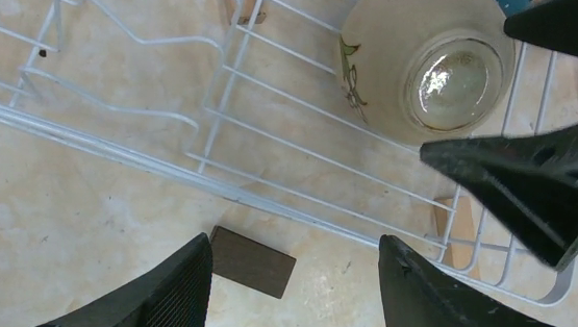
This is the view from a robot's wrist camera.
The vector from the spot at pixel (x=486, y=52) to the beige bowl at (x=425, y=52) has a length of 0.036 meters.
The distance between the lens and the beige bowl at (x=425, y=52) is 0.252 meters.
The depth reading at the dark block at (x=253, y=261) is 0.297 meters.
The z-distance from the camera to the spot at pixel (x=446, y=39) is 0.250 meters.
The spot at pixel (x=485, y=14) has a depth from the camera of 0.259 meters.
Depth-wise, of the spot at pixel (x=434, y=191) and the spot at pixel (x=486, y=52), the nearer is the spot at pixel (x=486, y=52).
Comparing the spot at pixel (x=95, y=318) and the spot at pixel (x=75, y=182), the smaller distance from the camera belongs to the spot at pixel (x=95, y=318).
